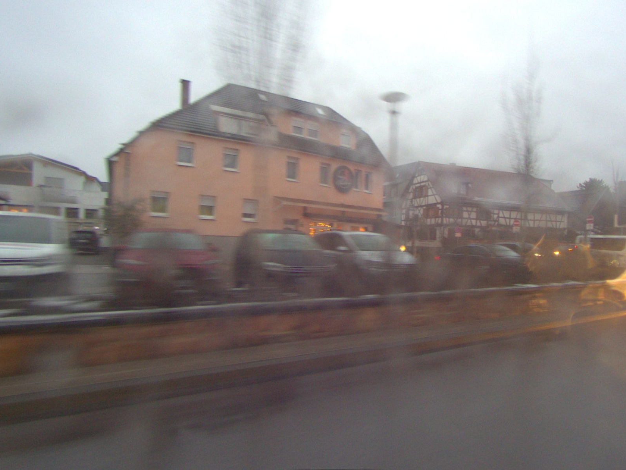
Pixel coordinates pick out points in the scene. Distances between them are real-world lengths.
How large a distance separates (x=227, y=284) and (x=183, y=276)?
3.69 feet

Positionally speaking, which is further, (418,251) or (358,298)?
(418,251)

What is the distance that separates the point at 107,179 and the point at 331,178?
497 inches

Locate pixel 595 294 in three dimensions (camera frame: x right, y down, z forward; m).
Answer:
(6.99, 1.42, 9.07)

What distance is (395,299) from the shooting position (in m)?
5.92

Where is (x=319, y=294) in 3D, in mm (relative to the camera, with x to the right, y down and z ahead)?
(103, 878, 5938)

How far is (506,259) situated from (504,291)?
106 inches

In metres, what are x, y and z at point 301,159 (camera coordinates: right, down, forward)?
(-0.72, -4.46, 23.82)

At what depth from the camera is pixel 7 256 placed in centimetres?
603

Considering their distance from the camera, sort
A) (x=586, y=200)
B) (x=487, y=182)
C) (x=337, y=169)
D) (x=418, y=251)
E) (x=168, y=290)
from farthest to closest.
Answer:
(x=487, y=182) → (x=586, y=200) → (x=337, y=169) → (x=418, y=251) → (x=168, y=290)

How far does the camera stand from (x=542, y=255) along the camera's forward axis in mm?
9070

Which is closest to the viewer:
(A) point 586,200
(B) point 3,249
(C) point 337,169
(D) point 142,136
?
(B) point 3,249

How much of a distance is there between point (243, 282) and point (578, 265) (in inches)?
349

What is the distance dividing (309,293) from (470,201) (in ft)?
134

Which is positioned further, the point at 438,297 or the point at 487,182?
the point at 487,182

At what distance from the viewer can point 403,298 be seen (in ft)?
19.8

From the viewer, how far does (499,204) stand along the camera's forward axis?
43.3 metres

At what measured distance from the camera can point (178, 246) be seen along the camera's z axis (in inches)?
202

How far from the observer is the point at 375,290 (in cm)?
624

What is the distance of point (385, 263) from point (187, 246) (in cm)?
350

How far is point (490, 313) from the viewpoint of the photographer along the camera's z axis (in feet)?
23.1

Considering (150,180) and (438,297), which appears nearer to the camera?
(438,297)

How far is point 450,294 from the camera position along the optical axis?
6.54m
